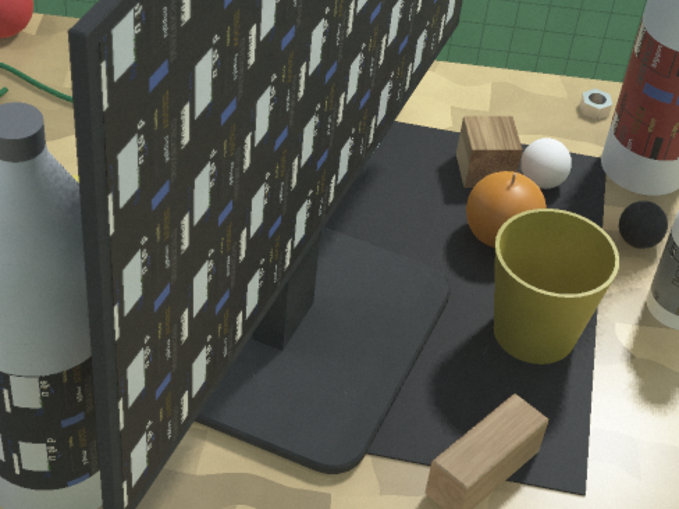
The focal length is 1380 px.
Quick one: depth of point [543, 174] (m)?

1.159 m.

Quick one: depth of the ball at [643, 224] (m)?

1.118 m.

Quick one: depth of the block at [487, 148] (m)?

1.150 m.

Quick one: depth of point [354, 422] (m)?

0.977 m.

